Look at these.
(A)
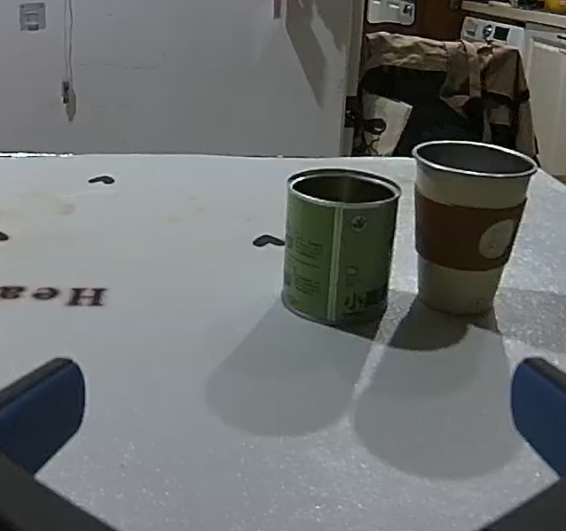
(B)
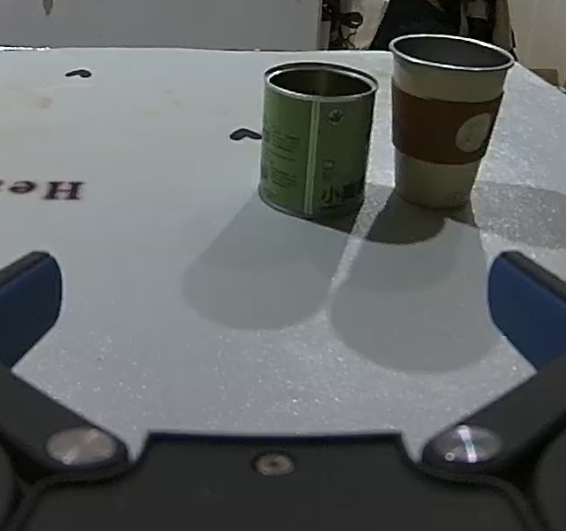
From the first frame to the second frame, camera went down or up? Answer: Down
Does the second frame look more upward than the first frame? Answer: No
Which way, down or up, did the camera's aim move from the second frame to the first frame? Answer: Up
